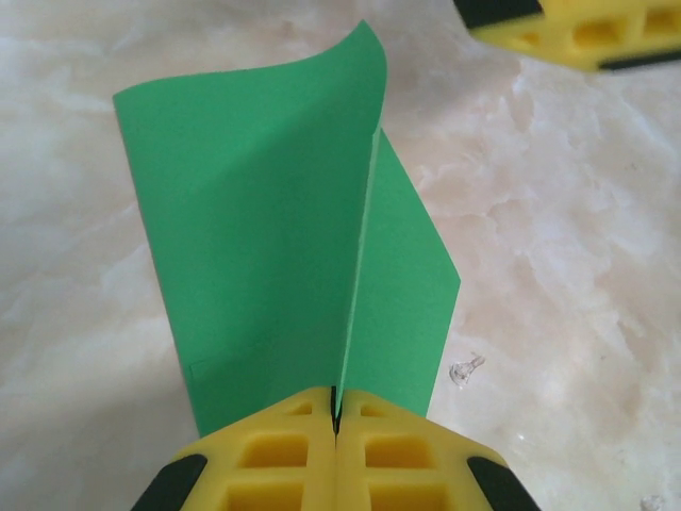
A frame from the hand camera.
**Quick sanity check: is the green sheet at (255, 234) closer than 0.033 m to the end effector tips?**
nope

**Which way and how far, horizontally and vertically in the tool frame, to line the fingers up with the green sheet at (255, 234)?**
left 0.026 m, up 0.021 m

